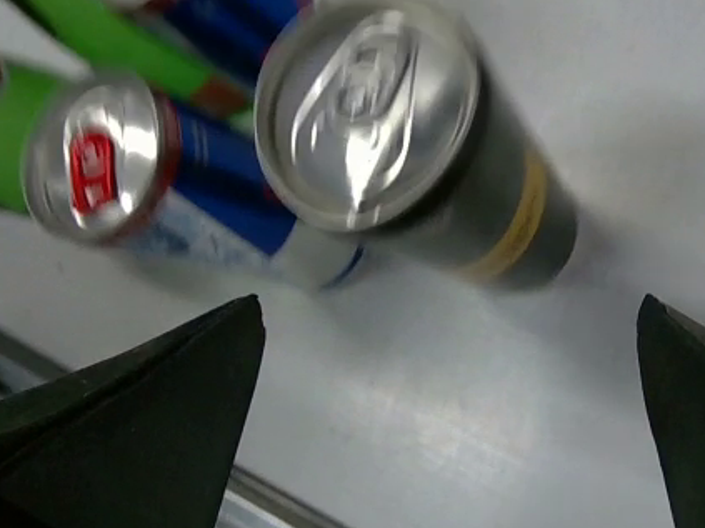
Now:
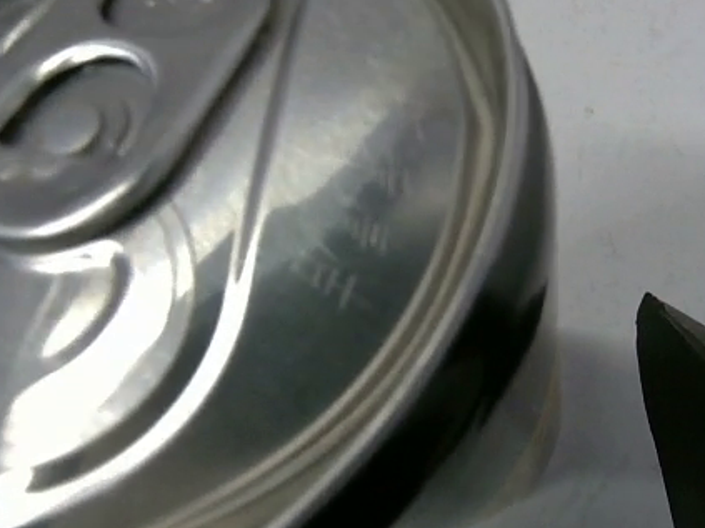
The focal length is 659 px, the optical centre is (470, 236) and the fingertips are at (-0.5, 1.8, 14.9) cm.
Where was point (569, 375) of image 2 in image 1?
[580, 228]
